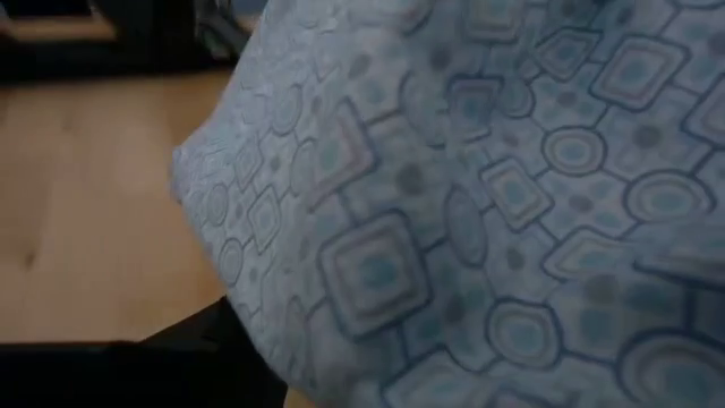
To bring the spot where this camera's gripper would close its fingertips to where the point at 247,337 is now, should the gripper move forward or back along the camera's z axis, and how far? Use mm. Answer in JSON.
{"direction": "back", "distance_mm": 45}

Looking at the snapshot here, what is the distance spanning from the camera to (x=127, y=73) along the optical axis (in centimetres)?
40.9

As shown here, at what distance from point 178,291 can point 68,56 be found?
32.8 cm

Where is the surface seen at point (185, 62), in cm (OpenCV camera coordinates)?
(-21.1, -16.6, 42.5)

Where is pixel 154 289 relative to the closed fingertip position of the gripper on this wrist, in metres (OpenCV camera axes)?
(-0.143, 0.034, 0.119)

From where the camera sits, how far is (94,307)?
0.705 feet

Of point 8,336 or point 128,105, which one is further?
point 128,105

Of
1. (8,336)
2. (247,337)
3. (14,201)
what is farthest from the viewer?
(14,201)

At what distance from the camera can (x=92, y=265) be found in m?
0.234

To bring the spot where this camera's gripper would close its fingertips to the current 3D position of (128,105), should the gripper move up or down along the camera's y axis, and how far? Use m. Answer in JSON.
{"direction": "up", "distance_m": 0.119}

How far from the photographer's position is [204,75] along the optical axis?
1.399 ft

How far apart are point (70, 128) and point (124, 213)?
0.132m

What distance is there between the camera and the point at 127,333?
0.678 ft

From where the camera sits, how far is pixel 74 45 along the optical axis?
0.389m

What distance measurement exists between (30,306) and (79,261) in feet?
0.114

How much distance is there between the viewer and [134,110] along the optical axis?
36.0cm

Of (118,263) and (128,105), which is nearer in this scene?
(118,263)

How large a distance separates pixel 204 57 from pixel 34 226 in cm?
26.6

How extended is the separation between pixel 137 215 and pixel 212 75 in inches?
8.96

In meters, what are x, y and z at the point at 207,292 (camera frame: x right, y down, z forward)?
(-0.100, 0.055, 0.231)

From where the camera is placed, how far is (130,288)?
227 millimetres

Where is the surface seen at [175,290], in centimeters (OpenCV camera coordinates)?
(-12.0, 5.3, 22.9)

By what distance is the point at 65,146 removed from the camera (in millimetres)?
311

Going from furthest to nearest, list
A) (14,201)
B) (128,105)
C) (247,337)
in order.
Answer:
(128,105) → (14,201) → (247,337)

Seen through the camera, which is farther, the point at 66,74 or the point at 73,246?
the point at 66,74

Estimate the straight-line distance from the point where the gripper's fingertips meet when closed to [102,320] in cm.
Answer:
19.7

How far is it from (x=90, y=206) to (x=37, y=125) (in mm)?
131
